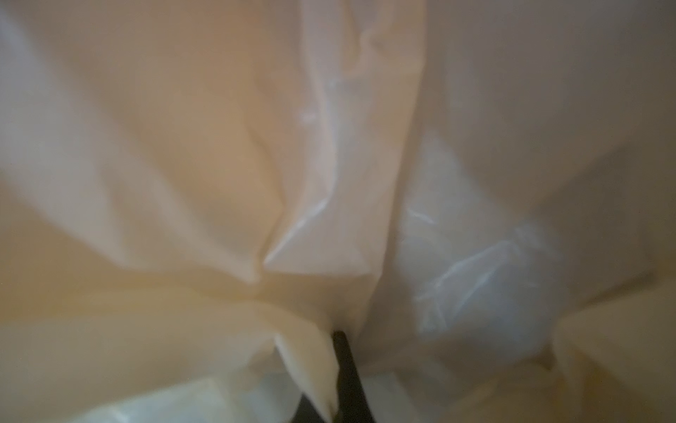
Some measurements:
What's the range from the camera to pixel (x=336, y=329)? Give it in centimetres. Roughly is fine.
10 cm.

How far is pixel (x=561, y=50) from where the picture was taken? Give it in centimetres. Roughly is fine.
7 cm.

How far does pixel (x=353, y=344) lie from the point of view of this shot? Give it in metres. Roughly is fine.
0.10 m.

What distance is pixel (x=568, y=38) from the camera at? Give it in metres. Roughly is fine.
0.07 m.

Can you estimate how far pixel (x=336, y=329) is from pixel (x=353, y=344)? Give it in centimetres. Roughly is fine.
1 cm.

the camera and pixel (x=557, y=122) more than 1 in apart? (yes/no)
Yes.

